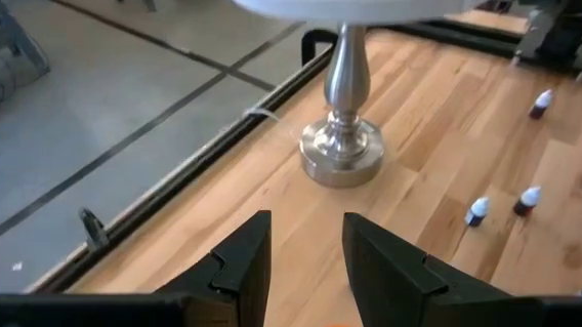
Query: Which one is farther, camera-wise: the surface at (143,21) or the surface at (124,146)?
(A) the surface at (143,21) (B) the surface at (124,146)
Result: (A)
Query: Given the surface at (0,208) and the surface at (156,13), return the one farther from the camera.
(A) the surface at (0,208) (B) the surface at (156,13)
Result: (B)
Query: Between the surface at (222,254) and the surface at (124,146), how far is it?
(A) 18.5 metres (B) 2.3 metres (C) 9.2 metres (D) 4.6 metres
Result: (B)
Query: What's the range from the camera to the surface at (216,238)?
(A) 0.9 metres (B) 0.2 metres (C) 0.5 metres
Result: (C)
